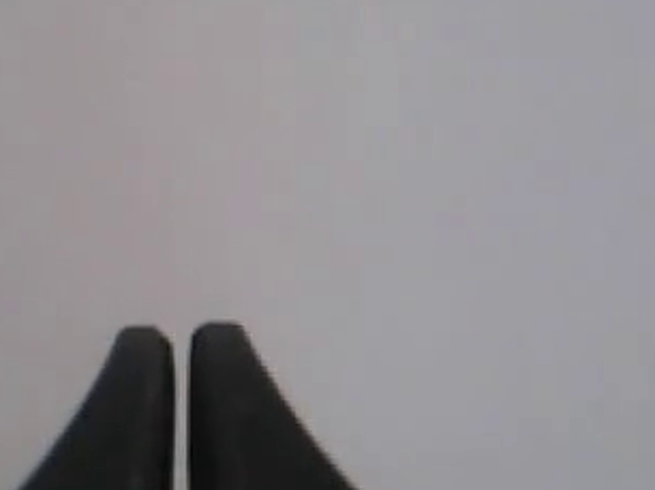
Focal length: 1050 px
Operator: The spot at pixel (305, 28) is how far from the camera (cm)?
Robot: 64.5cm.
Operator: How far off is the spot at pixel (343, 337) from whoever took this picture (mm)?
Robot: 715mm.
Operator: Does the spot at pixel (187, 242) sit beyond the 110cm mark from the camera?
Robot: No.
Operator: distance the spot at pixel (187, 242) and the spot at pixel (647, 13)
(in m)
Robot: 0.318m.
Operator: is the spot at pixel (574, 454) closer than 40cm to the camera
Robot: No.
